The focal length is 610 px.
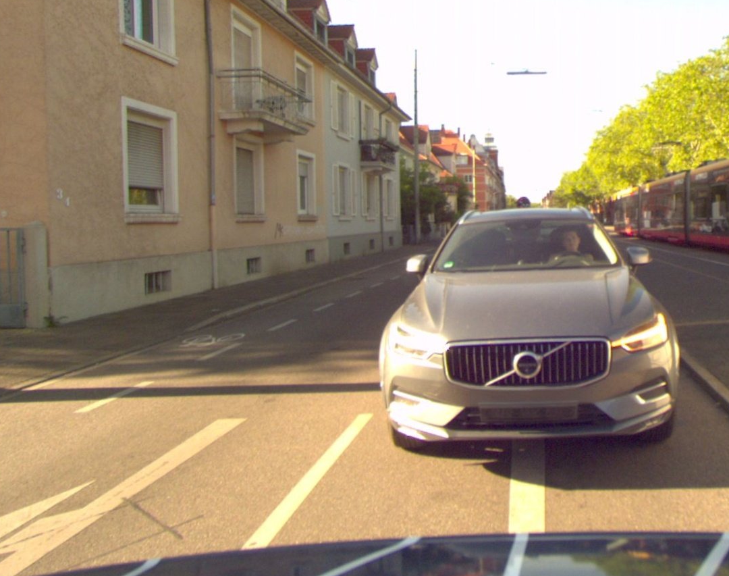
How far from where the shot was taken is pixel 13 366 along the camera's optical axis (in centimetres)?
911

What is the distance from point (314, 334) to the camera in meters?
10.2

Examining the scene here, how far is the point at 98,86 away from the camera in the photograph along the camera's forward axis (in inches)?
460

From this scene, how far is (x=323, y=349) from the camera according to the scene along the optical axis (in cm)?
899

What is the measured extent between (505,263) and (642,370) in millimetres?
3376

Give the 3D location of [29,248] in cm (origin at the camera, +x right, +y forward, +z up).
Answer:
(-464, 1057, 66)

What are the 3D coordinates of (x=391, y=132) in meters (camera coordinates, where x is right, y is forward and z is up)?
(1.72, 33.09, 8.33)

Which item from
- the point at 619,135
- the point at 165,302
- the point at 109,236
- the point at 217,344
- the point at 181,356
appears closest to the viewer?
the point at 181,356

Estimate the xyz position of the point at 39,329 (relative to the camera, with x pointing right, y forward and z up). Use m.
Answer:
(-4.53, 10.76, -0.54)

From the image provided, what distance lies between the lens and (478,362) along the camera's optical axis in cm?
343

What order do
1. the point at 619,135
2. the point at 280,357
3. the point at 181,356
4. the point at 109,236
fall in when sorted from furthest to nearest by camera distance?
the point at 619,135, the point at 109,236, the point at 181,356, the point at 280,357

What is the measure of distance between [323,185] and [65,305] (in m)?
12.5

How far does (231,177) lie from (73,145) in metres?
5.18

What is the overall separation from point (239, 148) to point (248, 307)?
5.49 m

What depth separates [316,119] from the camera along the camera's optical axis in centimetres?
2184

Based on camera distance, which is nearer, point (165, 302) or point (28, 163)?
point (28, 163)

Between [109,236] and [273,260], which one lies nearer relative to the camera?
[109,236]

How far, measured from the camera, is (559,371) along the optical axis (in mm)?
3272

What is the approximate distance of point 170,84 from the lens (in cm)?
1363

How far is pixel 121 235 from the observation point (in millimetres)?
12445

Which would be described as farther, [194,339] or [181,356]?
[194,339]

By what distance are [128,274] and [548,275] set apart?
9.10 metres

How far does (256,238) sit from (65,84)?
713 cm
